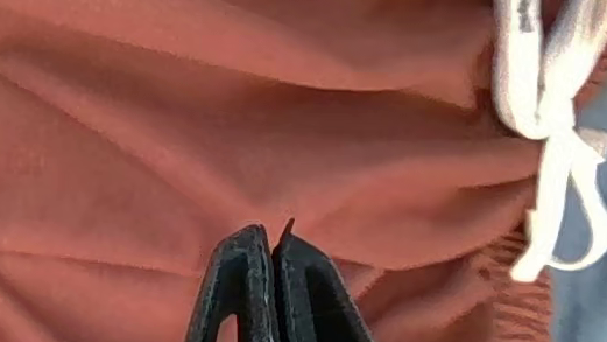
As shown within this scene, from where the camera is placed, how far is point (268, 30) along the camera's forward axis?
0.26 metres

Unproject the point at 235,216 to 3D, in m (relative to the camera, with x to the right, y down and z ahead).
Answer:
(-0.024, 0.016, 0.260)

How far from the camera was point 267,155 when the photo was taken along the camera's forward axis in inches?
10.41

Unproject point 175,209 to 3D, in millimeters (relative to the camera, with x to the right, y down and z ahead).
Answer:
(-45, 13, 261)

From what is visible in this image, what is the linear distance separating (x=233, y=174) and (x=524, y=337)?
14.6 centimetres

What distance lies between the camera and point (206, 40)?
252mm

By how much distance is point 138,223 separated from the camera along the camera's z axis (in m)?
0.26

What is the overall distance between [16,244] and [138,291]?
0.05 meters

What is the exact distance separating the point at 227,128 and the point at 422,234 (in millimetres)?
84

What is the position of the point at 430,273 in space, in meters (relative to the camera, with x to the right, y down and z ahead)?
(0.049, 0.041, 0.302)

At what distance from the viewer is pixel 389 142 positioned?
0.28 metres

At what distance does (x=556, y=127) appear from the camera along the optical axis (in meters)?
0.30

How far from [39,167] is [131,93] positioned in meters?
0.04

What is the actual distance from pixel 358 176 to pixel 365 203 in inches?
0.58

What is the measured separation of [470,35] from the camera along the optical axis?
11.48 inches

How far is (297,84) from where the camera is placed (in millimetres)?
284

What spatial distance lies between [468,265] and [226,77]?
4.70 inches

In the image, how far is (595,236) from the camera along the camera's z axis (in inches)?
13.09
